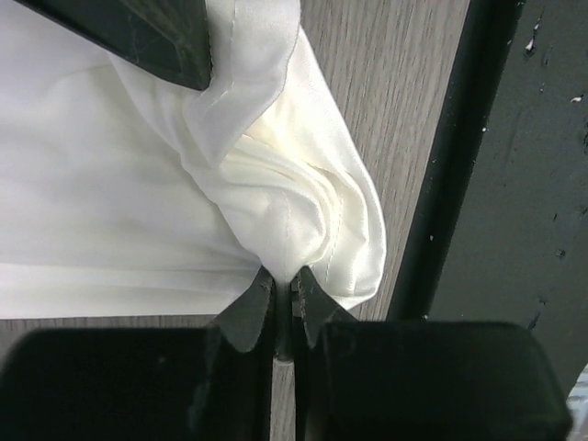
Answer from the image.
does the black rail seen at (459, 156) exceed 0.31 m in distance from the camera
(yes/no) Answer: no
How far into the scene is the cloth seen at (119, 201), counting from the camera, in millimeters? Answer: That's 129 mm.
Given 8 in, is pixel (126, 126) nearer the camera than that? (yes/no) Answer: yes
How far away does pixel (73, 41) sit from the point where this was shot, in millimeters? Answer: 109 mm or so.
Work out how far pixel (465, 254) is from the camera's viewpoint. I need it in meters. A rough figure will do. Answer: It's about 0.16 m away.
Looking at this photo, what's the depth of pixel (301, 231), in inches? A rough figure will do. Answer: About 5 in from the camera.
